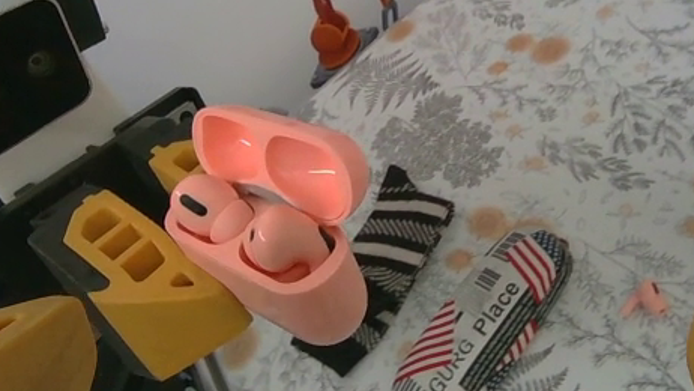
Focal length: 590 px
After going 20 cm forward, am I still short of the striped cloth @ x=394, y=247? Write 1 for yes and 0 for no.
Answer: 1
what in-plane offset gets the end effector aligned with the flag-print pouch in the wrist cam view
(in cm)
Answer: You'd go 6.3 cm to the right and 23.0 cm down.
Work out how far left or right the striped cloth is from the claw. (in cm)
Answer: It comes to 0.5 cm to the right.
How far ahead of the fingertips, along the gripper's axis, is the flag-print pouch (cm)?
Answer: 21.8 cm or so.
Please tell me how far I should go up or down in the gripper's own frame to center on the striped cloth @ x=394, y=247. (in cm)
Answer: The TCP, moving up or down in gripper coordinates to center on the striped cloth @ x=394, y=247, needs to go 25.2 cm down.
